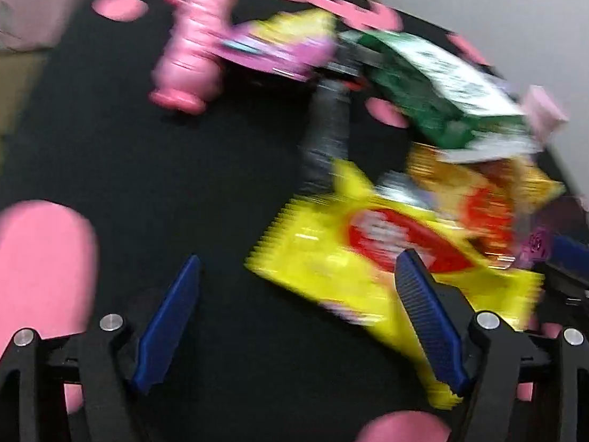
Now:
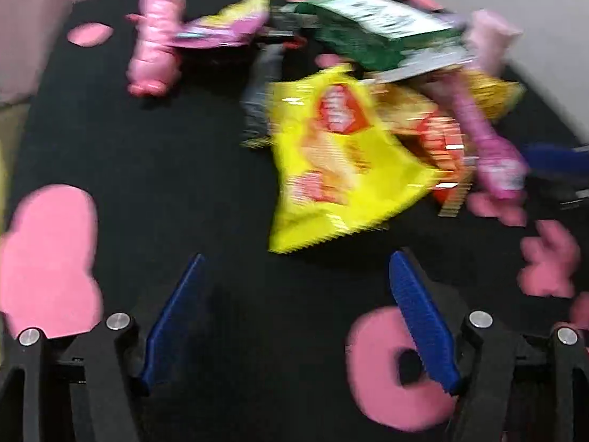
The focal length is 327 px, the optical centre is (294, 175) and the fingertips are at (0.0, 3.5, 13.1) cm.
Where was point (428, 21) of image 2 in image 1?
[500, 97]
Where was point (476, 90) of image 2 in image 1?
[524, 182]
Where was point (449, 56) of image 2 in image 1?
[514, 145]
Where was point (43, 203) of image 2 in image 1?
[30, 222]
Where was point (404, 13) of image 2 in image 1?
[476, 81]
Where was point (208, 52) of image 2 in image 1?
[259, 74]
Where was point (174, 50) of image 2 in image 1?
[218, 60]
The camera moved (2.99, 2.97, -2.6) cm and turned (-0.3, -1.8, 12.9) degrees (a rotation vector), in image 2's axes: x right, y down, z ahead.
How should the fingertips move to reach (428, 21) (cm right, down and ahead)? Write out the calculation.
In image 1: (500, 97)
Lens distortion: too large to triangulate
Depth by eye ≈ 20.2 cm
Right of the camera ≈ 9.6 cm
Down from the camera ≈ -11.1 cm
Offset = (right, down, depth) - fingertips = (9.6, -11.1, 20.2) - (0.0, 3.5, 13.1) = (9.6, -14.6, 7.1) cm
Between the fingers? no
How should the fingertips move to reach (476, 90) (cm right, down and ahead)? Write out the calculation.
In image 1: (524, 182)
Lens distortion: too large to triangulate
Depth by eye ≈ 21.2 cm
Right of the camera ≈ 13.6 cm
Down from the camera ≈ -6.4 cm
Offset = (right, down, depth) - fingertips = (13.6, -6.4, 21.2) - (0.0, 3.5, 13.1) = (13.6, -9.9, 8.1) cm
Between the fingers? no
